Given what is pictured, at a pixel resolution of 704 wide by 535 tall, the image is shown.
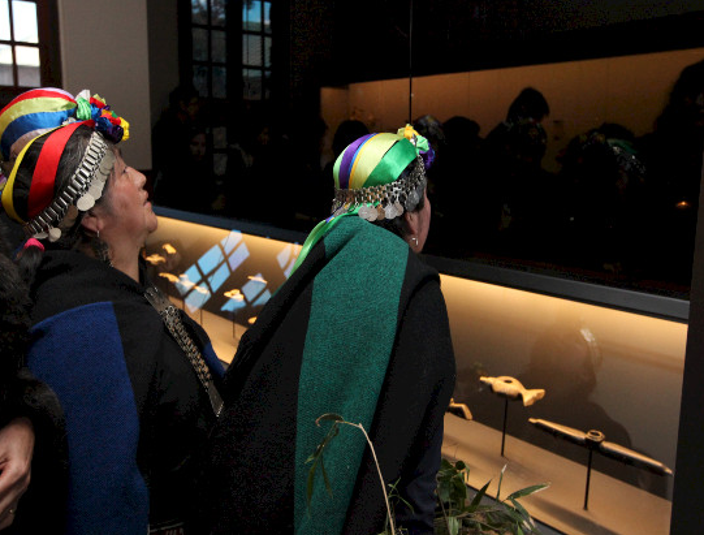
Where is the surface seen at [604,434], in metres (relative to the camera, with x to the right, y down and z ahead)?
(0.87, 0.57, 1.93)

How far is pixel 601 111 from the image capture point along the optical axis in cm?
194

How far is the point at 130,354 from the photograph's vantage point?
1090 millimetres

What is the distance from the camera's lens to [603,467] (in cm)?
193

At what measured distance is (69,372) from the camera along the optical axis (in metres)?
1.01

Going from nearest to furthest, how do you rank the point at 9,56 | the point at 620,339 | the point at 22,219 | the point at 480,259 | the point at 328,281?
1. the point at 328,281
2. the point at 22,219
3. the point at 620,339
4. the point at 480,259
5. the point at 9,56

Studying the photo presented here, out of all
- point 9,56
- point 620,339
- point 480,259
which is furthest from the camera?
point 9,56

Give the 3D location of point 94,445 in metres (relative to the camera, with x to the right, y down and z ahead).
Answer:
(-0.50, 0.34, 1.01)

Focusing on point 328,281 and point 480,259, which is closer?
point 328,281

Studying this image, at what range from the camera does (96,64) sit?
4057 mm

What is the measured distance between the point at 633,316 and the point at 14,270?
5.79 ft

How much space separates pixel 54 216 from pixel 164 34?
3.56 m

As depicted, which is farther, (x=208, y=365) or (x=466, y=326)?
(x=466, y=326)

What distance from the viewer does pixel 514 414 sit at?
7.32ft

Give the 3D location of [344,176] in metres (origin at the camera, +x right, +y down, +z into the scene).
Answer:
(-0.02, -0.24, 1.42)

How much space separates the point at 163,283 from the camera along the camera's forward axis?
4.57m

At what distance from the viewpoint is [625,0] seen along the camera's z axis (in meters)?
1.82

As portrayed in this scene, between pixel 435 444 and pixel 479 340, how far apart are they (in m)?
1.45

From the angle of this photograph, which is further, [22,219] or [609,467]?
[609,467]

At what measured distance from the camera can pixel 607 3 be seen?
186 centimetres

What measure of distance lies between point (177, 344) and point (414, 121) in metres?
1.67

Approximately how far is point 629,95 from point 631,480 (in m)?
1.29

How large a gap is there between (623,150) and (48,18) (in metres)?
3.83
